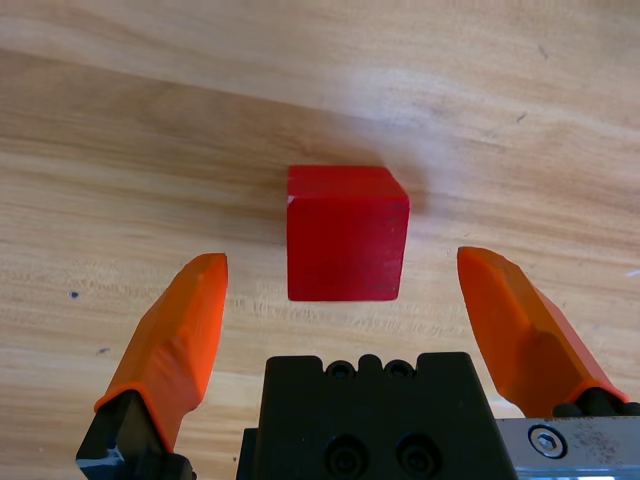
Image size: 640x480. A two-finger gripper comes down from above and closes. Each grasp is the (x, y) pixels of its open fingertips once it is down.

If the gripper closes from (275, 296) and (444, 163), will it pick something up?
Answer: Yes

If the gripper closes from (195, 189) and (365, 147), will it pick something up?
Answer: No

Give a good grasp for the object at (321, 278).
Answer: [[261, 218], [413, 217]]

